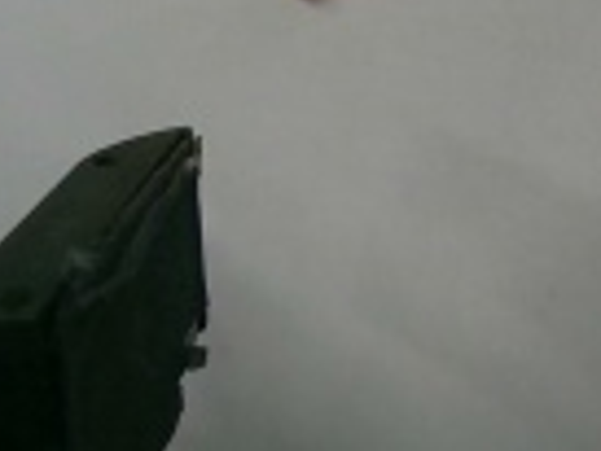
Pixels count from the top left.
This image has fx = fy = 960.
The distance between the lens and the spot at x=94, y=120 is 14 centimetres.
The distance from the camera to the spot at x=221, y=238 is 14 centimetres.
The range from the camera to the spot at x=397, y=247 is 13 centimetres.
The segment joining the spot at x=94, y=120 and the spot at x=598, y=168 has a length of 7 centimetres.
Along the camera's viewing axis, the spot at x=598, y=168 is 13 centimetres out.
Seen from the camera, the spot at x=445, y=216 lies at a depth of 13 centimetres.
